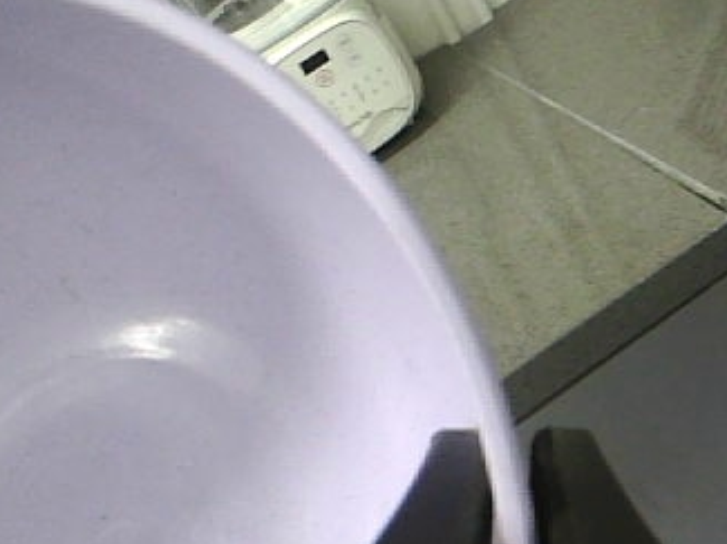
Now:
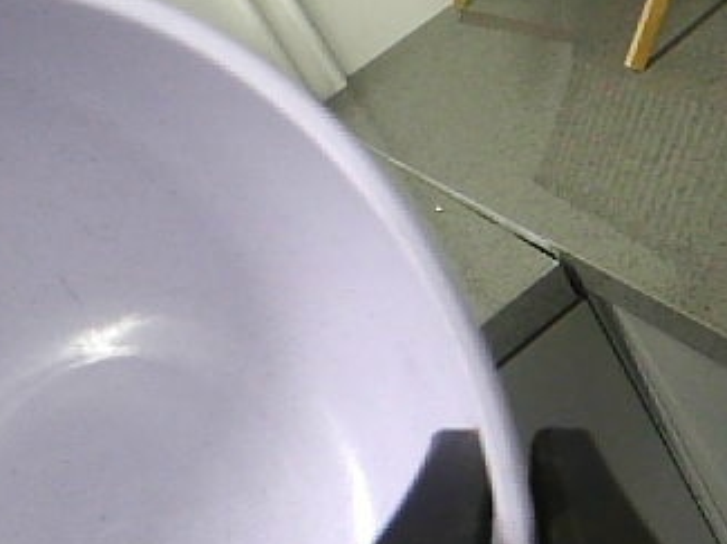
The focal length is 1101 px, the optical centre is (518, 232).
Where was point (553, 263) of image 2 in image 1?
[725, 217]
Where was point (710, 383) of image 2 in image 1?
out of view
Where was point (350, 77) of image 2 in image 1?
[496, 10]
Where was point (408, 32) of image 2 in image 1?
out of view
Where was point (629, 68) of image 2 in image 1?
out of view
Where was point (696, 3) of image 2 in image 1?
out of view
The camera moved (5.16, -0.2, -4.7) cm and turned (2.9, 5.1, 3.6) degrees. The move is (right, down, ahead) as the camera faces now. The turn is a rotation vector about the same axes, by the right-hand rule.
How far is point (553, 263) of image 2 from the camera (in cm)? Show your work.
In image 1: (725, 217)
Lens distortion: small
Without the rotation = (725, 217) rotated by (-2.9, -5.1, -3.6) degrees = (625, 263)
Disparity in x = 625 − 553 = 72 px
Pixels from centre = 625 − 518 = 107 px
Depth = (focal length × move right − pixels from centre × move ahead) / disparity = (1101 × 5.16 − 107 × (-4.7)) / 72 = (5681.16 − (-502.9)) / 72 = 6184.06 / 72 = 85.9 cm
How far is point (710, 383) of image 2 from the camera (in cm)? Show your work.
In image 1: out of view, so can't triangulate
Estimated depth ≈ 80.6 cm
